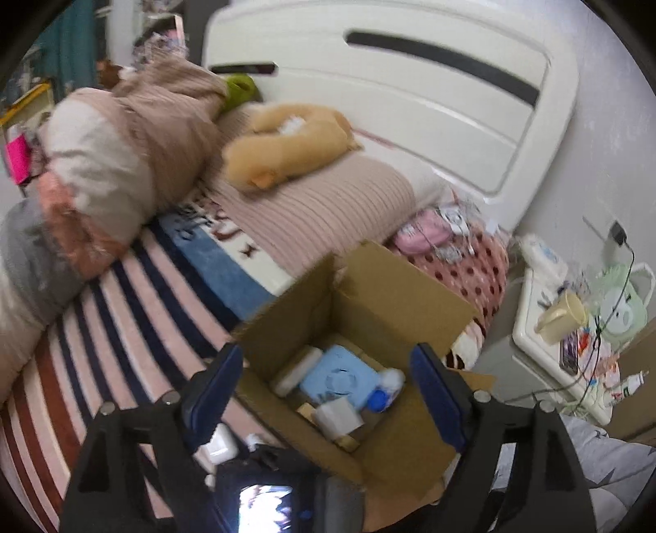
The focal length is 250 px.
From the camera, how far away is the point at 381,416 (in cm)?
29.9

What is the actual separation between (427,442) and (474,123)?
2.086ft

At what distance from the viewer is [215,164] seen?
0.550 metres

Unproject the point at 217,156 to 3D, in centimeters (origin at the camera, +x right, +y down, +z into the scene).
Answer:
(-28.4, -31.1, 55.0)

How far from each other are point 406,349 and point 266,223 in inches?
13.10

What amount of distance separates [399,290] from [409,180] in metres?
0.317

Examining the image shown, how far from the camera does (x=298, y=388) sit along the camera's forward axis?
12.70 inches

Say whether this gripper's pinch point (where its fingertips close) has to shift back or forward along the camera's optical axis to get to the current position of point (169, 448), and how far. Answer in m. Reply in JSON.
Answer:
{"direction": "back", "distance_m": 0.082}

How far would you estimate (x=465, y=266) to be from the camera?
46.7cm

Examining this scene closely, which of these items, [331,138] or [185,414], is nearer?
[185,414]

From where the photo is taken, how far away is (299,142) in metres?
0.457

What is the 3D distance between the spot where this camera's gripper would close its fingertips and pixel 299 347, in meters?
0.211

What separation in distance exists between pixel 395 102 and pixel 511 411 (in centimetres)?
70.8

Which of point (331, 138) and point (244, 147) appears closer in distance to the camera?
point (244, 147)

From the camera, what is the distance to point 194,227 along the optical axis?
510mm

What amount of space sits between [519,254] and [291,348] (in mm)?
683

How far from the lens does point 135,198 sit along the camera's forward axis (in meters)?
0.383

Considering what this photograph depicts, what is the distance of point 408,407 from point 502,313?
46.9 centimetres

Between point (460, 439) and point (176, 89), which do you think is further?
point (176, 89)

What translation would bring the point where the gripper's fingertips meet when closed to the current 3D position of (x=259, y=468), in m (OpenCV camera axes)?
(-0.054, 0.119, 0.023)

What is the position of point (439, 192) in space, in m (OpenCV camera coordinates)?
(0.267, -0.202, 0.533)

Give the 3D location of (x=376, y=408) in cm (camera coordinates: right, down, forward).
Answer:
(6.4, 17.0, 29.2)

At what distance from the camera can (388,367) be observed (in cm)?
34.4

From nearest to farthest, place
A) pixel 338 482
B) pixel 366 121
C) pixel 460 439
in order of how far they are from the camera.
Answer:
pixel 460 439
pixel 338 482
pixel 366 121

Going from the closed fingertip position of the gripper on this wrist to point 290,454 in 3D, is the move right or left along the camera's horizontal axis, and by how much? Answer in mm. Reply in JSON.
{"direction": "left", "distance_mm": 38}

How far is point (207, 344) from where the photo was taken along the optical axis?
0.355 m

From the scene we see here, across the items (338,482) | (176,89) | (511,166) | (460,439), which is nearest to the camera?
(460,439)
